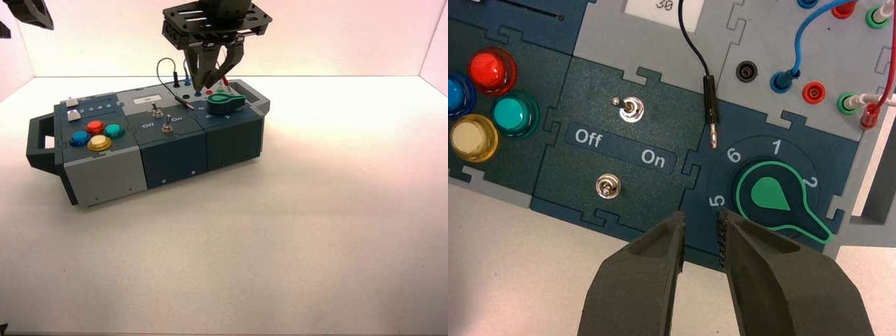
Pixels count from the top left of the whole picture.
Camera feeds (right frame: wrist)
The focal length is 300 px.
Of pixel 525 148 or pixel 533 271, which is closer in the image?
pixel 525 148

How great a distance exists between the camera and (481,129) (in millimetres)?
201

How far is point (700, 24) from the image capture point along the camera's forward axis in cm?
19.1

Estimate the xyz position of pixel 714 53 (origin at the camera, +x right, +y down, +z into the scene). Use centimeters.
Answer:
(2.8, -7.4, 19.1)

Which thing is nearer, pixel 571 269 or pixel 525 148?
pixel 525 148

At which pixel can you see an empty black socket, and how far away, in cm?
(747,70), 18.8 cm

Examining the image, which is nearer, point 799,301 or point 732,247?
point 799,301

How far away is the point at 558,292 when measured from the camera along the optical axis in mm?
299

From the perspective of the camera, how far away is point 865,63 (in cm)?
18.3

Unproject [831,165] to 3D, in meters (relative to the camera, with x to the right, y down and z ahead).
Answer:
(0.103, -0.002, 0.187)

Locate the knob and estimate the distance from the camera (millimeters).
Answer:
[770,196], 171 millimeters

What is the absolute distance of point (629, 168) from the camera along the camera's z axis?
7.83 inches

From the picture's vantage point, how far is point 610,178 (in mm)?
199

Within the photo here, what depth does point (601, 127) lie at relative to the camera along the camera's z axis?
20.0cm

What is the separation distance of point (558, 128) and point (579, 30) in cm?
6.7

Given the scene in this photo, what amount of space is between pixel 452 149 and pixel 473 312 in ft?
0.638

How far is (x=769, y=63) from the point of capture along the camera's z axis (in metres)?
0.188

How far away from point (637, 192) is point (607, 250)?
0.121 m

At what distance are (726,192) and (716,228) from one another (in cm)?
2.5
